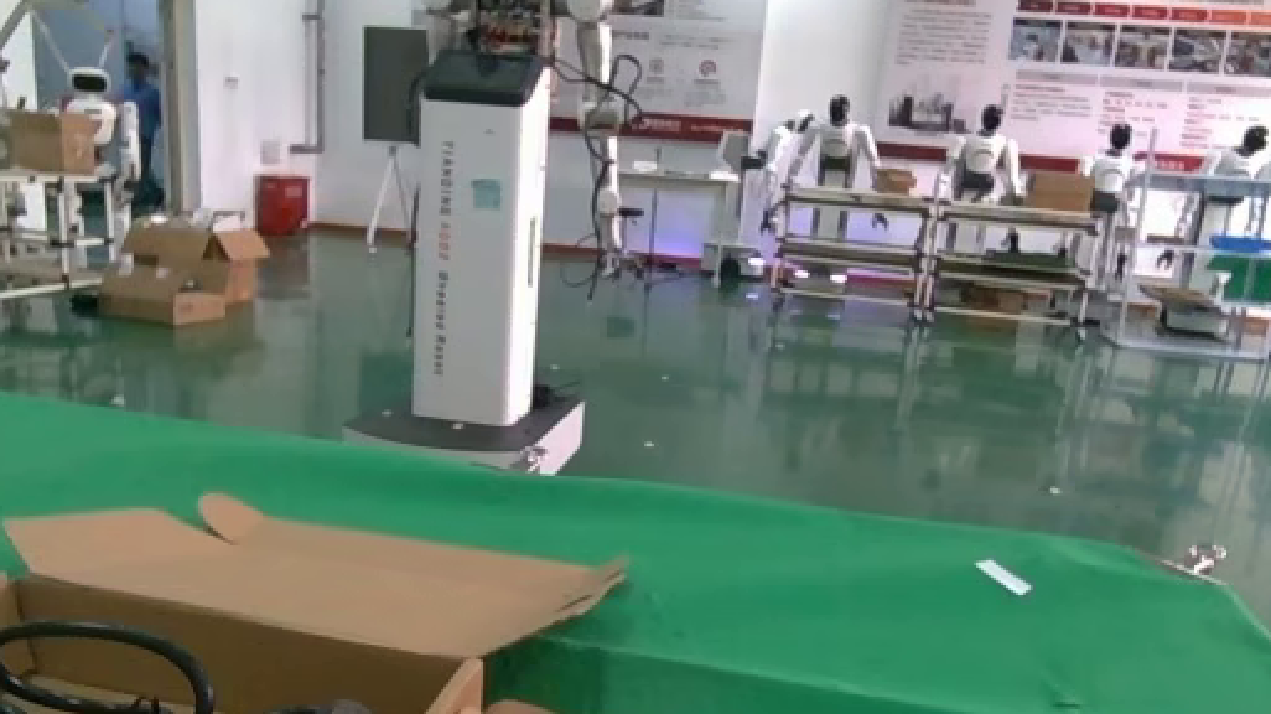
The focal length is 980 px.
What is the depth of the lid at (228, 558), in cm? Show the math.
Actual span ≈ 30.7 cm
Endpoints: (9, 521), (568, 617)
Apparent span = √((568 − 9)² + (617 − 521)²) = 567 px
Depth = focal length × actual span / apparent span = 980 × 30.7 / 567 = 53.1 cm
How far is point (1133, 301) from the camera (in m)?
5.734
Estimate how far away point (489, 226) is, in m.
2.445
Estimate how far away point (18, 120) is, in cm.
427.4
